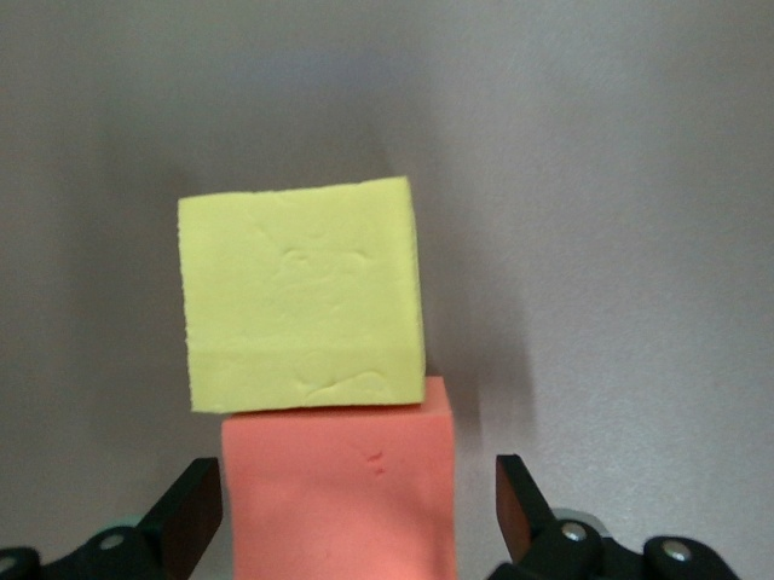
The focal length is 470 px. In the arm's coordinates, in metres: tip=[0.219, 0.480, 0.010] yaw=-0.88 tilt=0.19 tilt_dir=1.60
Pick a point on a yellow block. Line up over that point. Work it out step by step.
Yellow block: pixel (301, 297)
Spot straight below the gripper: (358, 462)
Error right in the picture: about -0.006 m
Error up in the picture: about 0.058 m
Picture right, in the arm's axes = (cos(yaw), sin(yaw)) = (cos(-0.88), sin(-0.88)) = (0.637, -0.771)
Picture up, in the arm's axes = (-sin(yaw), cos(yaw)) = (0.771, 0.637)
Move = error right * picture right + error up * picture up = -0.006 * (0.637, -0.771) + 0.058 * (0.771, 0.637) = (0.041, 0.042) m
New position = tip + move = (0.219, 0.480) + (0.041, 0.042) = (0.260, 0.522) m
Distance to move = sqrt(0.041^2 + 0.042^2) = 0.059 m
Lined up before the move (within 0.02 m)? 0.059 >= 0.02, so no
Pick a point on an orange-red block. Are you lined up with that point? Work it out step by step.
Orange-red block: pixel (345, 494)
Spot straight below the gripper: (358, 462)
Error right in the picture: about 0.004 m
Error up in the picture: about 0.005 m (measured parallel to the ground, though from here the point appears below the landing spot)
Picture right, in the arm's axes = (cos(yaw), sin(yaw)) = (cos(-0.88), sin(-0.88)) = (0.637, -0.771)
Picture up, in the arm's axes = (-sin(yaw), cos(yaw)) = (0.771, 0.637)
Move = error right * picture right + error up * picture up = 0.004 * (0.637, -0.771) + 0.005 * (0.771, 0.637) = (0.006, 0.000) m
New position = tip + move = (0.219, 0.480) + (0.006, 0.000) = (0.225, 0.480) m
Distance to move = sqrt(0.006^2 + 0.000^2) = 0.006 m
Lined up (within 0.02 m)? 0.006 < 0.02, so yes
